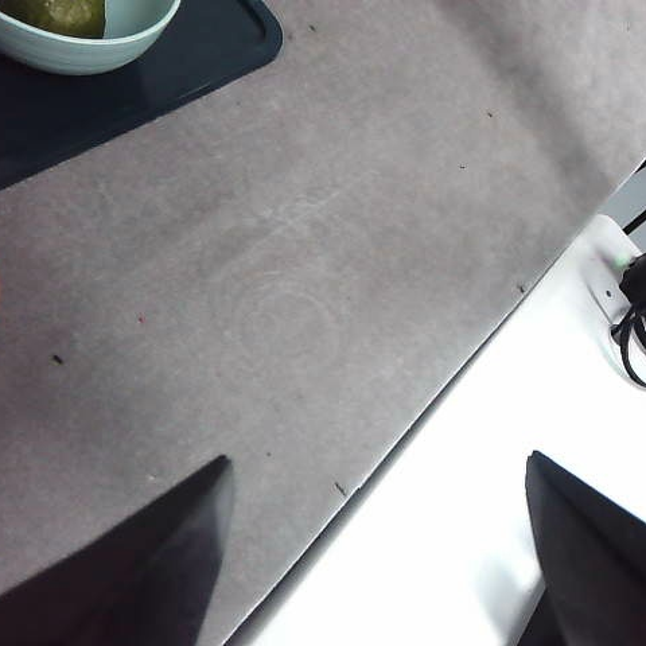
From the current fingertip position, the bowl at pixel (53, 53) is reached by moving 6.5 in left, 3.6 in up and 9.1 in forward.
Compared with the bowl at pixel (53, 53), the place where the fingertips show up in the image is lower.
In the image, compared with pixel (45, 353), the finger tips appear lower.
